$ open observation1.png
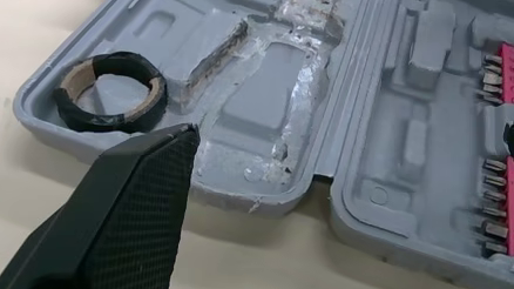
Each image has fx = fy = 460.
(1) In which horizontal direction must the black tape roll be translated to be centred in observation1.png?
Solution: right
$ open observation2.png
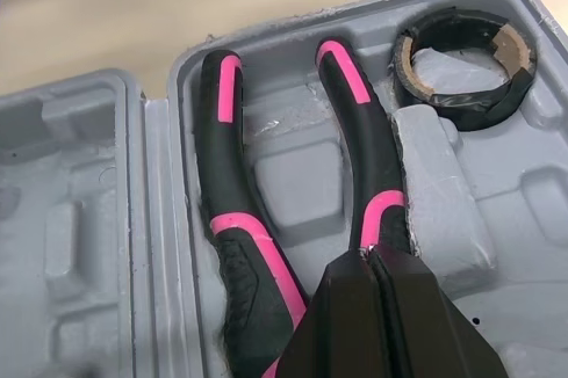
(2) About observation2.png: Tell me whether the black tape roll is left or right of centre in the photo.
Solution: right
